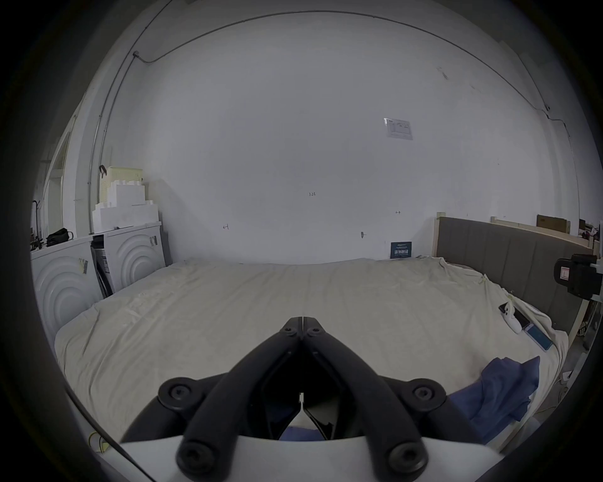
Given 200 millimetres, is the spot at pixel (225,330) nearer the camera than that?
no
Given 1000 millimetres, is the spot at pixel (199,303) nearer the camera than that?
yes
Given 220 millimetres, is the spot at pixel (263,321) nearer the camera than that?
no
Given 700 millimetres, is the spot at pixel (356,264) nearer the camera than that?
no
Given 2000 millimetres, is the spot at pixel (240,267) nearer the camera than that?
yes
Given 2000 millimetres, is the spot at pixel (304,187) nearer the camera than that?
yes
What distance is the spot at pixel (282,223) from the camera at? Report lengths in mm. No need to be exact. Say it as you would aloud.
one thousand two hundred ten millimetres
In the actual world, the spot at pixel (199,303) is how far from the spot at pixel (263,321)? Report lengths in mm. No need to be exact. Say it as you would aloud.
three hundred three millimetres
